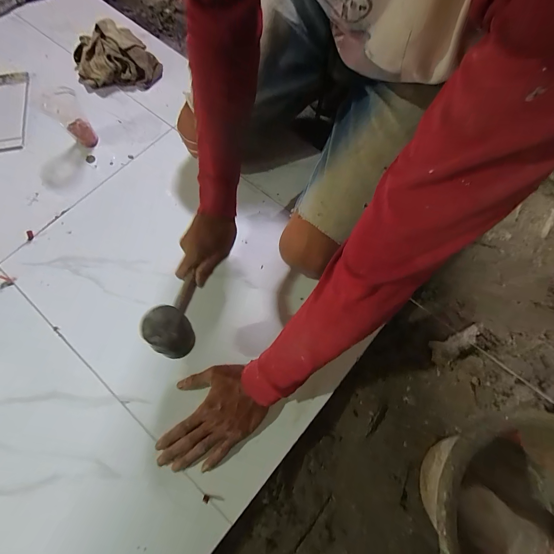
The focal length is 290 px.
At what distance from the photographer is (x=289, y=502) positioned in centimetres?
45.5

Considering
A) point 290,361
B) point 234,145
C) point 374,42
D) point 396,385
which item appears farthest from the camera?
point 396,385

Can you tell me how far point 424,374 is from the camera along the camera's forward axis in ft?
1.731

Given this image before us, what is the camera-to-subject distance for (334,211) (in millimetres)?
425

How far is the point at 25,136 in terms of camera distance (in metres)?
0.624

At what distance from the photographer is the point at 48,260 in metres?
0.547

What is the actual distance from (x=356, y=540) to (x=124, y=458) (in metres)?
0.376

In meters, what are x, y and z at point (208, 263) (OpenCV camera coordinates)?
(-0.102, -0.020, 0.435)

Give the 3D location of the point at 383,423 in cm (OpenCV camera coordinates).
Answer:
(18.0, 24.7, 49.4)

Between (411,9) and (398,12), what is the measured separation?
0.021 m

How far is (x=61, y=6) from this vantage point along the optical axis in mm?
784

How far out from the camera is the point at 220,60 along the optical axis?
35.5 cm

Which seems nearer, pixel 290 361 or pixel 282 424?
pixel 290 361

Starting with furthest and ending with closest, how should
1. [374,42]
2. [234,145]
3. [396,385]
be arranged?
1. [396,385]
2. [234,145]
3. [374,42]

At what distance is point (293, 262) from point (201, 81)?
0.878 feet

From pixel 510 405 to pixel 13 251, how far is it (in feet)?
3.071

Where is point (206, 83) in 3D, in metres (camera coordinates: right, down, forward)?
(-0.088, -0.243, 0.369)

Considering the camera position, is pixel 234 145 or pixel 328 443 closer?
pixel 234 145

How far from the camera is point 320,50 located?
0.464 m

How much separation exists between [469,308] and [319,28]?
0.553 metres

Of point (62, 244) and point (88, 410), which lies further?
point (62, 244)

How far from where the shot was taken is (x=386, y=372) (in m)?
0.516

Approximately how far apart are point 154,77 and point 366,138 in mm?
555
